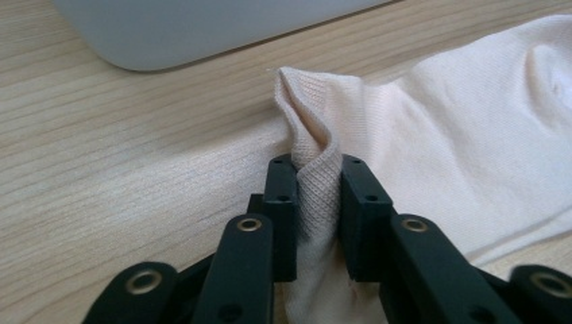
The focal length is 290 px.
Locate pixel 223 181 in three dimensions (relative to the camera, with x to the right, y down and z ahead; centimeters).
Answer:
(-2.5, 0.8, 11.6)

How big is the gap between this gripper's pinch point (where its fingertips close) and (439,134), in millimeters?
53

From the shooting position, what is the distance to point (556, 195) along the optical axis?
0.122 m

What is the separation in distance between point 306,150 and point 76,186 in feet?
0.291

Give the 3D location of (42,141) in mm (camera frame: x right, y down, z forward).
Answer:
(-98, -9, 117)

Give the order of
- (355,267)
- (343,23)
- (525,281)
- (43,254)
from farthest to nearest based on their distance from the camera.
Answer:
(343,23), (43,254), (355,267), (525,281)

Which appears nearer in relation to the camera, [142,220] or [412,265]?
[412,265]

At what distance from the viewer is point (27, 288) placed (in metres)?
0.096

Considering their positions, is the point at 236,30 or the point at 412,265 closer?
the point at 412,265

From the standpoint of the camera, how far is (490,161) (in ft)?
0.363

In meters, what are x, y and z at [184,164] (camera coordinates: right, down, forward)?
(-0.041, 0.001, 0.118)

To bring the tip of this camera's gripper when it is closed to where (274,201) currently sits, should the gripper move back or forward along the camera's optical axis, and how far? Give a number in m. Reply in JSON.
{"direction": "back", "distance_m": 0.036}

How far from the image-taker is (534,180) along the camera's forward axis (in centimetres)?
12.4

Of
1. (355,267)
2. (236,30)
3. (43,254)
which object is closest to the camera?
(355,267)

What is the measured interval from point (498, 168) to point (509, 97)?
1.74 inches

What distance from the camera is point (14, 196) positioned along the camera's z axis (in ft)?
0.352

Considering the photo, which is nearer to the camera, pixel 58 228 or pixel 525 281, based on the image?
pixel 525 281

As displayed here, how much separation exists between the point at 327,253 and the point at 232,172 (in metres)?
0.050

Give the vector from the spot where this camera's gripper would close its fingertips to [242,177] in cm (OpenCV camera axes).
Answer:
(-2.7, 0.4, 0.5)

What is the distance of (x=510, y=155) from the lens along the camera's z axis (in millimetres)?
114

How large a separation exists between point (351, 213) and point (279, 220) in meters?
0.020

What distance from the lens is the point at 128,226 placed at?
10.6 cm

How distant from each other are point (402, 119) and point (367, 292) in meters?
0.070

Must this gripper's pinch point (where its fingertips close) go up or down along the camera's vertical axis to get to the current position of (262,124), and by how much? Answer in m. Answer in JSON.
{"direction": "up", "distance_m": 0.018}

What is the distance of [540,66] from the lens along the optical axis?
0.139m

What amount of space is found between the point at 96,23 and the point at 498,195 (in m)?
0.172

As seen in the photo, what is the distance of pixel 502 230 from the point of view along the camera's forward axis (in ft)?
0.377
